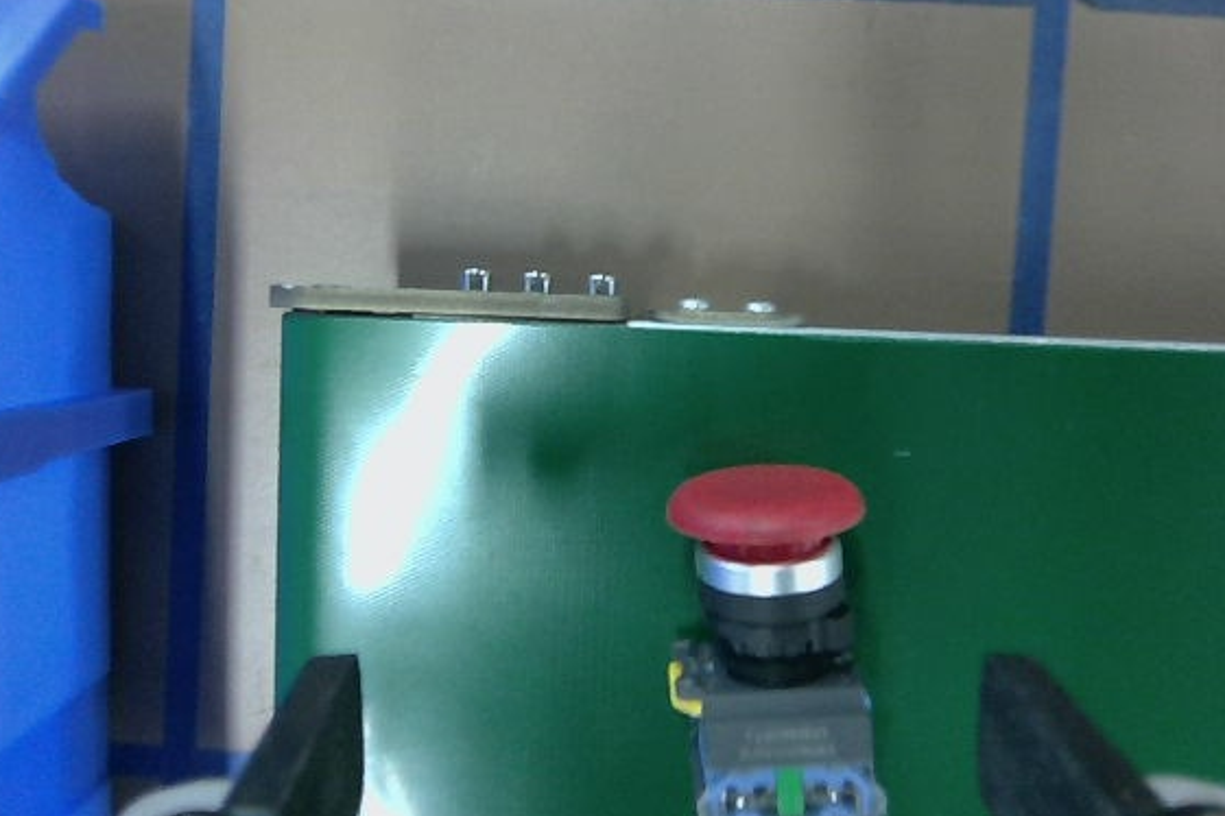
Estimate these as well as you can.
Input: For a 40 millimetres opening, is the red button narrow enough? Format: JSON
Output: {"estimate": true}
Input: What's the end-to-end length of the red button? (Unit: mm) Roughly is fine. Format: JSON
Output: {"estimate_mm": 43}
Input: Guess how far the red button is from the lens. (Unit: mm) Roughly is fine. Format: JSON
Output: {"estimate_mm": 215}
